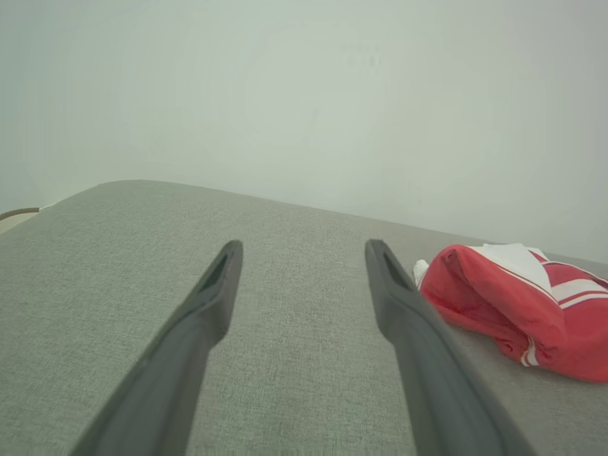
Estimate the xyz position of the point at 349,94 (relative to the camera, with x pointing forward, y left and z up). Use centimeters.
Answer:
(61.7, -9.0, 26.6)

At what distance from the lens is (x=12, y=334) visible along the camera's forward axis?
0.21 metres

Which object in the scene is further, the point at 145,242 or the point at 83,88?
the point at 83,88

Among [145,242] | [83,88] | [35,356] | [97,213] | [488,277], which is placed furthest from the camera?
[83,88]

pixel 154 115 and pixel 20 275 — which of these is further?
pixel 154 115

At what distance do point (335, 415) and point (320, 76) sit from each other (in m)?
0.59

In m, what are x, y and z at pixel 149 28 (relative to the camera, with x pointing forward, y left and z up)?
(0.580, 0.295, 0.381)

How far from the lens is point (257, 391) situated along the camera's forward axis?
207mm

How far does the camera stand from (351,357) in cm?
24.3

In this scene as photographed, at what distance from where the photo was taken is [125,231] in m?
0.35

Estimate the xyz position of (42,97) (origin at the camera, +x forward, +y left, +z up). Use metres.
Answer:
(0.633, 0.559, 0.279)

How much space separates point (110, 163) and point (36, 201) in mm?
244

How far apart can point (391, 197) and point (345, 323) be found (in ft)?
1.57

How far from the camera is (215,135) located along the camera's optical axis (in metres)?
0.66

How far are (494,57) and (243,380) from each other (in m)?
0.69

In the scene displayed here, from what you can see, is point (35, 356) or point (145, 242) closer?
point (35, 356)

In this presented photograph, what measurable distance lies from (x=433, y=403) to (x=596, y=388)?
32.7 centimetres

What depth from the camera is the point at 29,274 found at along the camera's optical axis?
26.6 cm

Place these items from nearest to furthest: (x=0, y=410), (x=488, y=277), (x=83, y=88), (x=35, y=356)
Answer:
(x=0, y=410) → (x=35, y=356) → (x=488, y=277) → (x=83, y=88)

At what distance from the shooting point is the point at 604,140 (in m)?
0.62

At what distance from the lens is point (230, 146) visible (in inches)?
26.26

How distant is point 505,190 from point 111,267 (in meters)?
0.75

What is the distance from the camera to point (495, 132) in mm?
631
